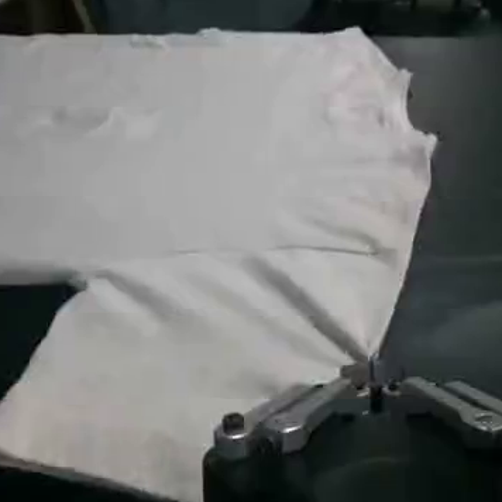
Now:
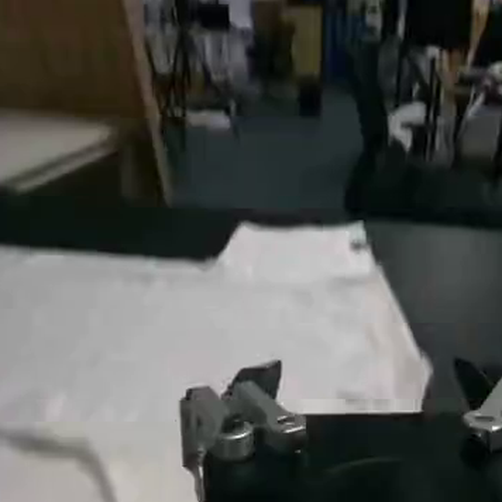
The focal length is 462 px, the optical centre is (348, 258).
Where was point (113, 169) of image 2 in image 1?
[22, 12]
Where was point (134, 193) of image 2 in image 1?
hidden
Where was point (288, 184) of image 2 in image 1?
hidden
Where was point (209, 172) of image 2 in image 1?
hidden
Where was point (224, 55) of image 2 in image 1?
out of view
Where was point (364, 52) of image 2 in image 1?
out of view
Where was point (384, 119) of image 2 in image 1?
out of view
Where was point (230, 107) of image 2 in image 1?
out of view
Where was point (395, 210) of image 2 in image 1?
hidden
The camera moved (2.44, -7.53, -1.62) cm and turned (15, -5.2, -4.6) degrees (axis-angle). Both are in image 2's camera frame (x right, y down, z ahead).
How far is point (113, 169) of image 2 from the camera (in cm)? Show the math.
Match in image 1: (22, 12)
Lens distortion: too large to triangulate
Depth ≈ 131.0 cm
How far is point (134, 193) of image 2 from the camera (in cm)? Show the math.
Match in image 1: hidden, so can't triangulate
Depth ≈ 139.1 cm
